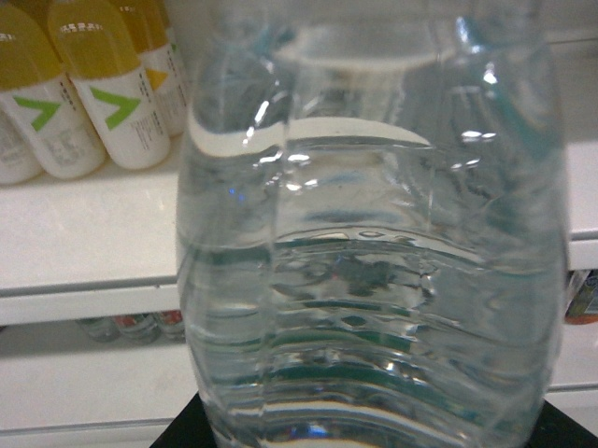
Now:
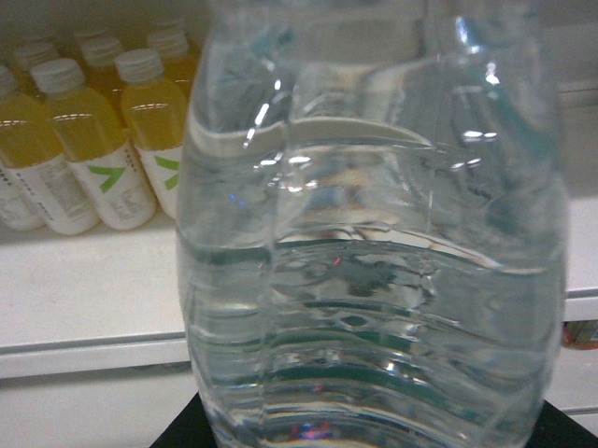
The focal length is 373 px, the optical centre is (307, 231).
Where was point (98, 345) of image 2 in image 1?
[18, 297]
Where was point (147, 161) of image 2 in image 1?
[83, 95]
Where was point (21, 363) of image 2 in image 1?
out of view
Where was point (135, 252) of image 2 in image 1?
[78, 203]
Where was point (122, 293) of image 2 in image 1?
[56, 243]
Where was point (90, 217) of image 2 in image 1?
[29, 163]
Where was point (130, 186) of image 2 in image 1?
[68, 126]
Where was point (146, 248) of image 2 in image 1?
[90, 199]
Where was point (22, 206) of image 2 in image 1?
out of view
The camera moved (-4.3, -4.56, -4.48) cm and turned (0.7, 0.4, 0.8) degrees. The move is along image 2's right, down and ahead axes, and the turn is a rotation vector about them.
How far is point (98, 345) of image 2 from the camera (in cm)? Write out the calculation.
Same point in image 1: (18, 297)
Lens distortion: small
With the camera's turn undone = (18, 297) rotated by (-0.7, -0.4, -0.8) degrees = (14, 306)
Parallax in x = 14 - 98 = -84 px
Pixels from centre = 14 - 307 = -293 px
Depth = (focal length · move right - pixels from centre · move ahead) / parallax = (373 · (-4.3) - (-293) · (-4.48)) / (-84) = (-1603.9 - 1312.64) / (-84) = -2916.54 / (-84) = 34.7 cm
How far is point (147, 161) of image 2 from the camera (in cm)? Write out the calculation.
Same point in image 1: (83, 95)
Lens distortion: small
With the camera's turn undone = (83, 95) rotated by (-0.7, -0.4, -0.8) degrees = (79, 103)
Parallax in x = 79 - 147 = -68 px
Pixels from centre = 79 - 307 = -228 px
Depth = (focal length · move right - pixels from centre · move ahead) / parallax = (373 · (-4.3) - (-228) · (-4.48)) / (-68) = (-1603.9 - 1021.44) / (-68) = -2625.34 / (-68) = 38.6 cm
